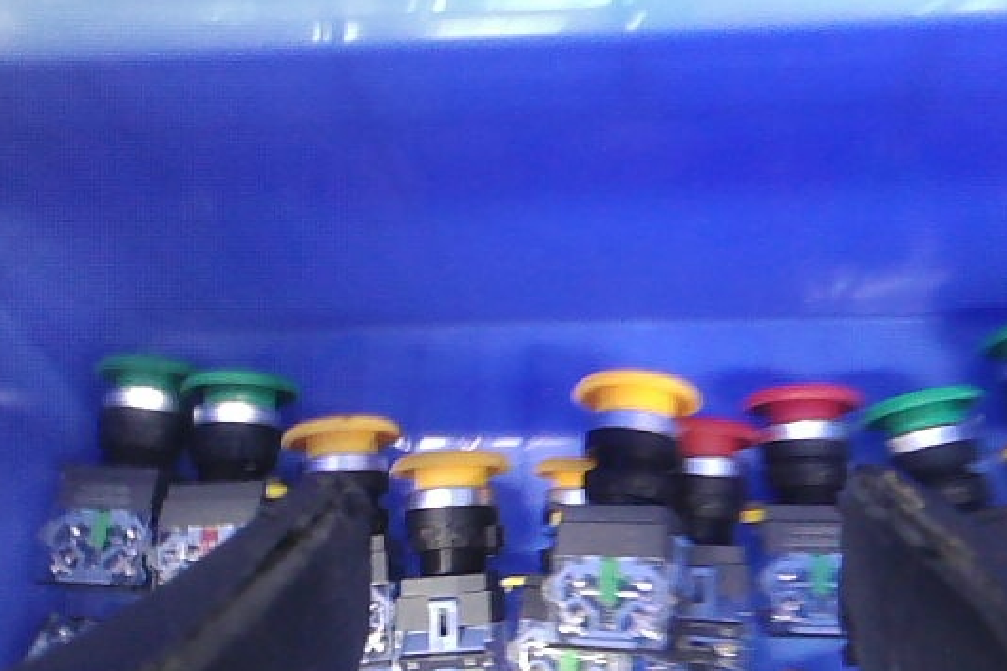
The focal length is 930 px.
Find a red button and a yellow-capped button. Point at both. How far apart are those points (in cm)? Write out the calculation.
Red button: at (804, 400), depth: about 29.6 cm
Yellow-capped button: at (445, 466), depth: about 29.3 cm
Difference in the image plane: about 11.5 cm
Depth difference = 29.6 - 29.3 = 0.3 cm
Straight-line distance = sqrt(difference in the image plane^2 + depth difference^2) = sqrt(11.5^2 + 0.3^2) = 11.5 cm
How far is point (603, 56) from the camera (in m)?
0.216
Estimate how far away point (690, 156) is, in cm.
24.9
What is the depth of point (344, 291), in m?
0.322
